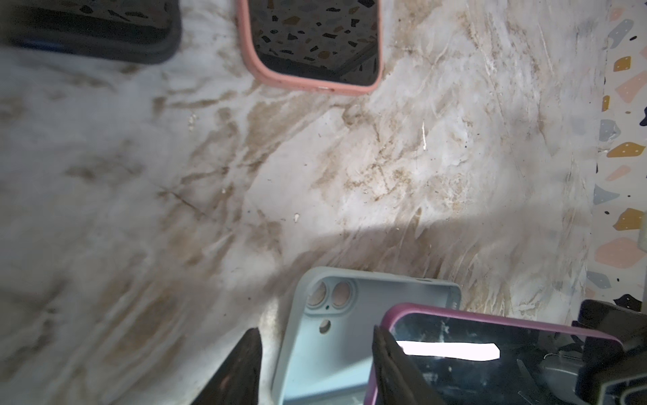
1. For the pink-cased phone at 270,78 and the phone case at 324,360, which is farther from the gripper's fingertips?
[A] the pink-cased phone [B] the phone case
A
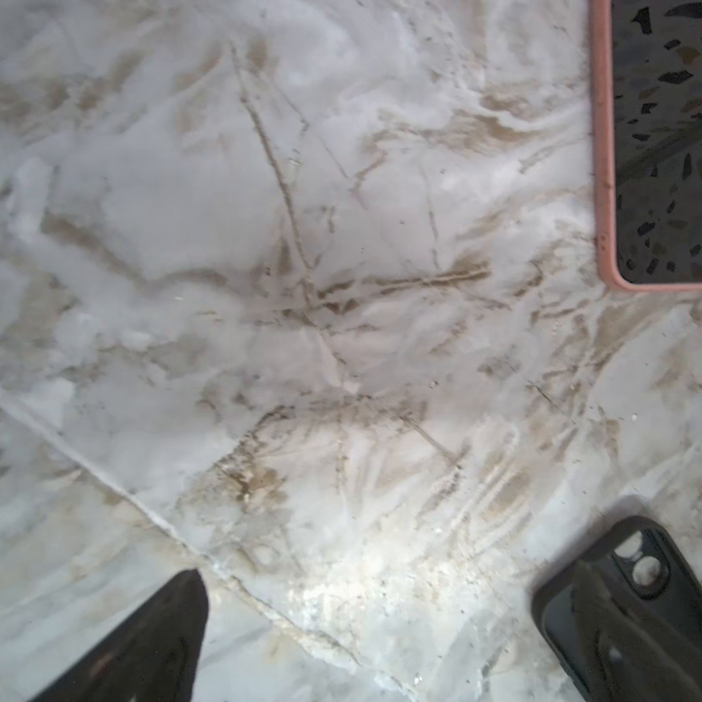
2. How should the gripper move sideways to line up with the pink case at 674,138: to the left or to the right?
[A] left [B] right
B
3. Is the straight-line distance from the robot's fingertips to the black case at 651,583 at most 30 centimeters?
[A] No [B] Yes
B
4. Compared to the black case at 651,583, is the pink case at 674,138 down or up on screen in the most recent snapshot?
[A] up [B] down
A
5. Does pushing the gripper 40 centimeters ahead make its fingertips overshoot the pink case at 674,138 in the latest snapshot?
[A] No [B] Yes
B
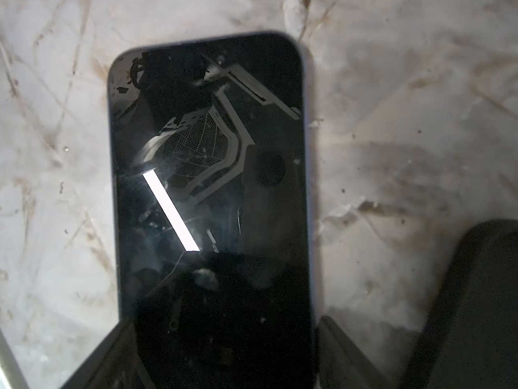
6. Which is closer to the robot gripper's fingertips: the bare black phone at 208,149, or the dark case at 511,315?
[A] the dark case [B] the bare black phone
B
